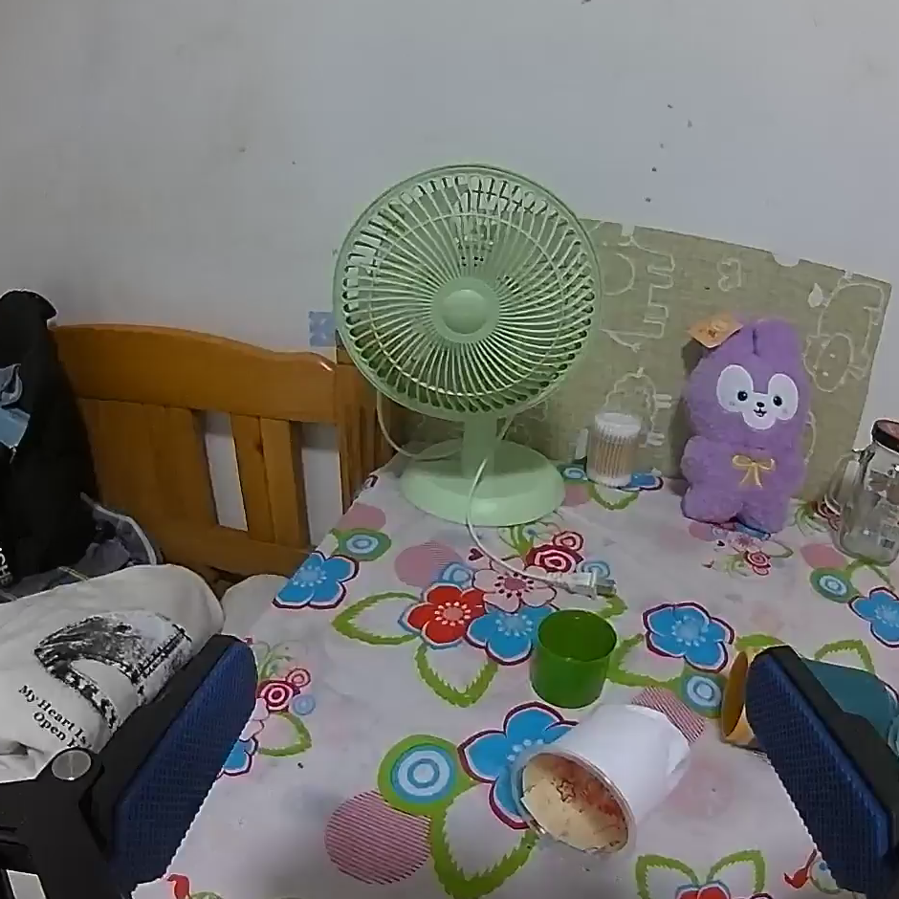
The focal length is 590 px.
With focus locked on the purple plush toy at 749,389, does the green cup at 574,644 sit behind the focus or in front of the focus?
in front of the focus
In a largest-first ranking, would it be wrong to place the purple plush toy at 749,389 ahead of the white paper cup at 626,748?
no
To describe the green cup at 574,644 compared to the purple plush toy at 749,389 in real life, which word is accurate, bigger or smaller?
smaller
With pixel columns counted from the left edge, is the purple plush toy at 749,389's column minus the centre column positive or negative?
positive
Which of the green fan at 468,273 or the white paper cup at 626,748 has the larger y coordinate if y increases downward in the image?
the white paper cup
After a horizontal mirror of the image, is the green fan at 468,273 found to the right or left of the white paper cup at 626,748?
right
